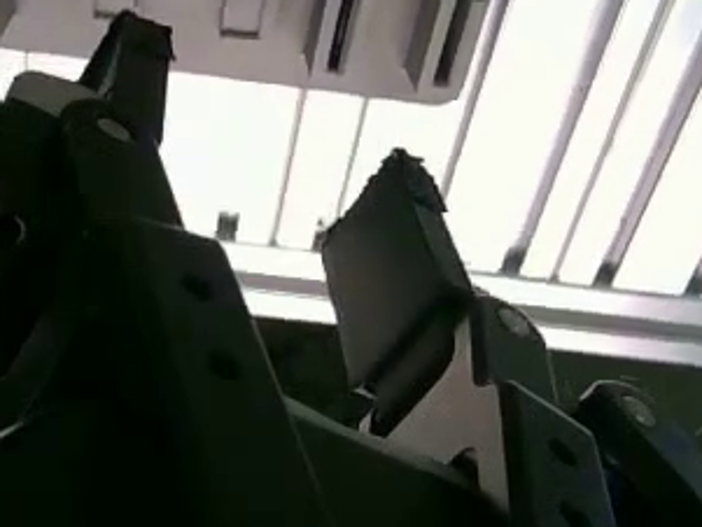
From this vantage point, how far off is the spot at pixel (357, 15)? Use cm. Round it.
~29 cm

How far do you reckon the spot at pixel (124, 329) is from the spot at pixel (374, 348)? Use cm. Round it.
~6 cm

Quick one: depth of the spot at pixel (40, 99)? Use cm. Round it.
~11 cm

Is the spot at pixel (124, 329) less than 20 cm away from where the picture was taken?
Yep

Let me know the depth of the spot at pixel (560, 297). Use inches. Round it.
~16 in

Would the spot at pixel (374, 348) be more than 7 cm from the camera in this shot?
Yep

